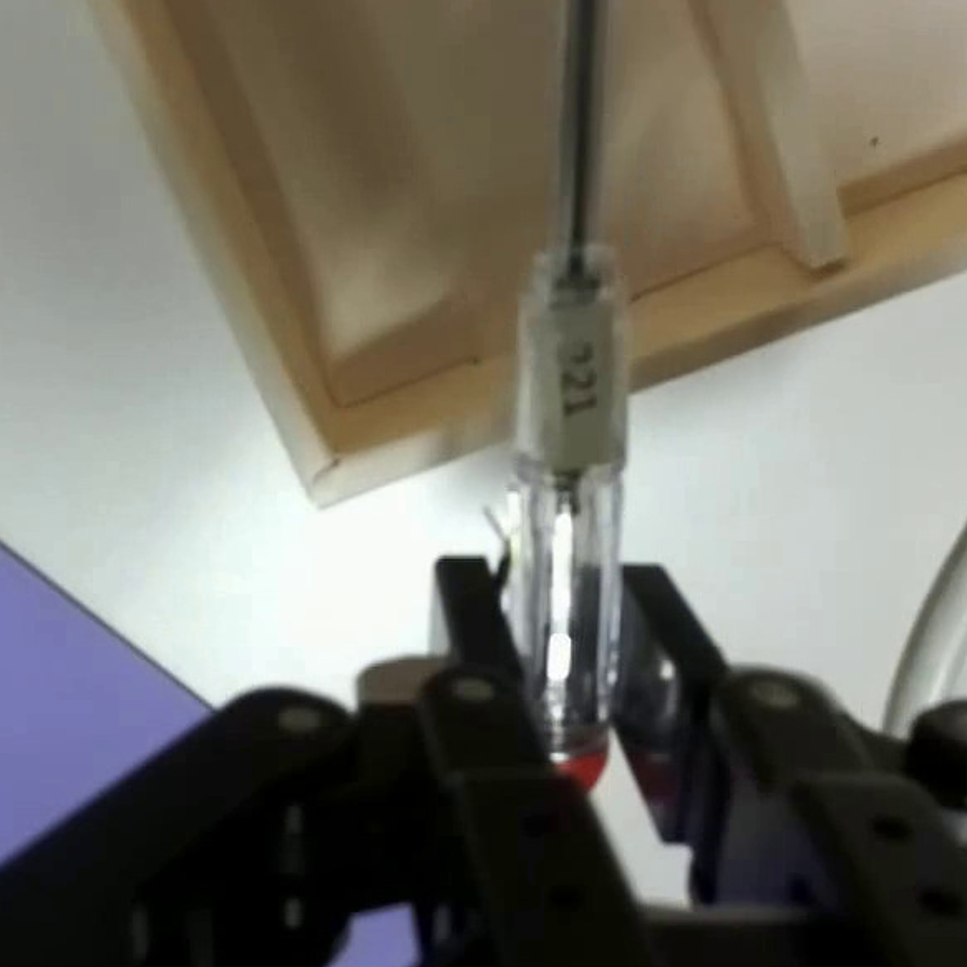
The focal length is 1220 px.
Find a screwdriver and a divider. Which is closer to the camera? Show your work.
Screwdriver: at (574, 377), depth ≈ 15.8 cm
Divider: at (770, 121), depth ≈ 19.1 cm
Comparison: 15.8 < 19.1
Closer: screwdriver
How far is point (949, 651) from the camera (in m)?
0.23
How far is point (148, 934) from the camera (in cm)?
9.4
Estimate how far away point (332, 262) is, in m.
0.21
